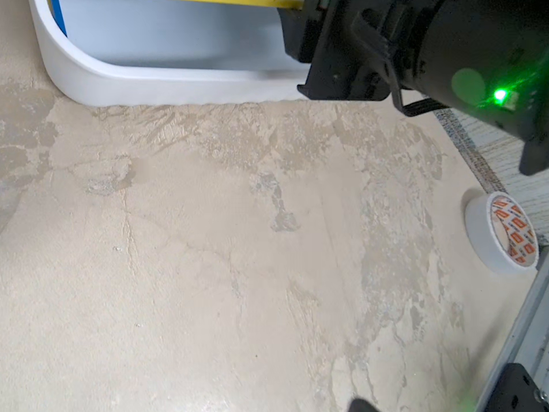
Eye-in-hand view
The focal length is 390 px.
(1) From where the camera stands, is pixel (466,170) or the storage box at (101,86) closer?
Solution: That would be the storage box at (101,86).
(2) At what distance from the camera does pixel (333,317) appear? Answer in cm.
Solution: Roughly 37.7 cm from the viewpoint.
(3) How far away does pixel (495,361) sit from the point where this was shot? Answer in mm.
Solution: I'd estimate 500 mm.
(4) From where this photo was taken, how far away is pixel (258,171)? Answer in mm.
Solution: 371 mm from the camera.
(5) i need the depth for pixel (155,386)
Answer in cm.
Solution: It's roughly 25.8 cm from the lens.
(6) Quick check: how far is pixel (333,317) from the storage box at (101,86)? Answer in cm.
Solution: I'd say 27.0 cm.
